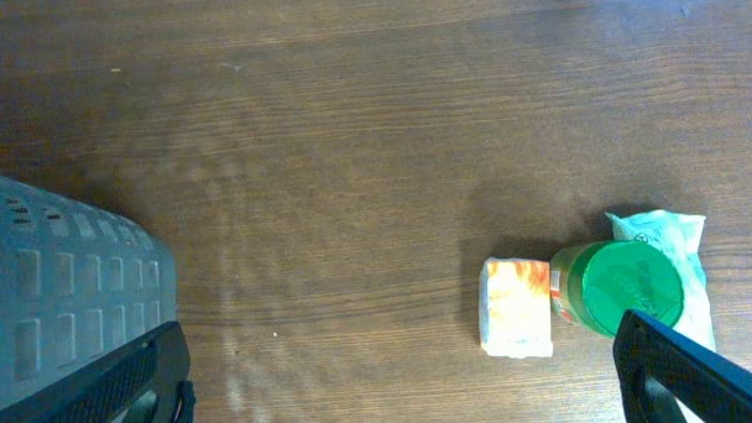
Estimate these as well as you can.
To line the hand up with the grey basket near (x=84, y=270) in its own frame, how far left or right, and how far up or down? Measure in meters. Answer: 0.19 m left, then 0.07 m down.
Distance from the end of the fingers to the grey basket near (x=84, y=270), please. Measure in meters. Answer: 0.23 m.
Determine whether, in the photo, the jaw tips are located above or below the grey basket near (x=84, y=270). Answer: Below.
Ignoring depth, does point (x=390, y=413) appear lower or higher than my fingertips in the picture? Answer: Lower.
